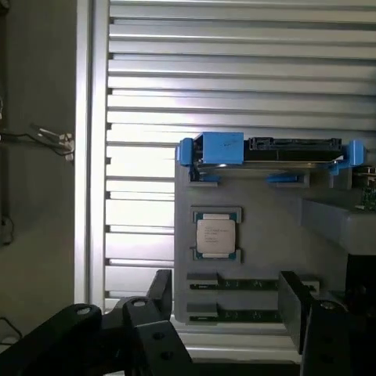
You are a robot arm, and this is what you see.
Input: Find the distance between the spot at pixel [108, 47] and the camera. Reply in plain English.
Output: The distance from the camera to the spot at pixel [108, 47] is 14.1 inches.
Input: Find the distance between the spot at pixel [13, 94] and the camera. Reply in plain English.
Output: The distance from the camera to the spot at pixel [13, 94] is 46.3 inches.
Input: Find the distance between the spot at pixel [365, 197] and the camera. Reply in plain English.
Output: The distance from the camera to the spot at pixel [365, 197] is 12.2 inches.
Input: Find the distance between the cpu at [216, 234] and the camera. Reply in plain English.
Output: The distance from the camera to the cpu at [216, 234] is 13.3 inches.
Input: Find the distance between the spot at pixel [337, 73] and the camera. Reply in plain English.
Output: The distance from the camera to the spot at pixel [337, 73] is 13.5 inches.
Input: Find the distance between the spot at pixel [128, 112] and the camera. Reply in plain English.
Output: The distance from the camera to the spot at pixel [128, 112] is 14.2 inches.
